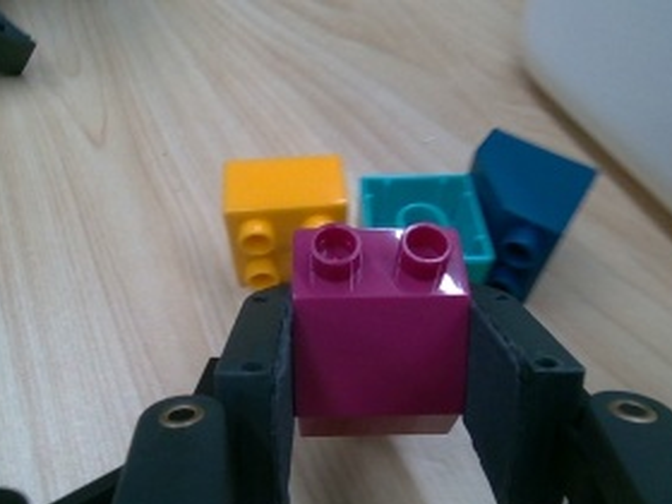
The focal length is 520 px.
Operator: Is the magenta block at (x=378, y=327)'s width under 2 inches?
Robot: yes
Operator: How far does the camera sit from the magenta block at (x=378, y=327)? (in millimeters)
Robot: Its depth is about 84 millimeters.
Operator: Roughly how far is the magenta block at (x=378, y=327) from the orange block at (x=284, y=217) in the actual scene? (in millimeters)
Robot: The distance is about 58 millimeters.
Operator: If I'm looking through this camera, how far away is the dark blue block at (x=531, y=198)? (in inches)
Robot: I'd estimate 5.2 inches.
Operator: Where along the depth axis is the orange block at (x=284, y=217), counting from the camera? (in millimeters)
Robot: About 133 millimeters from the camera.
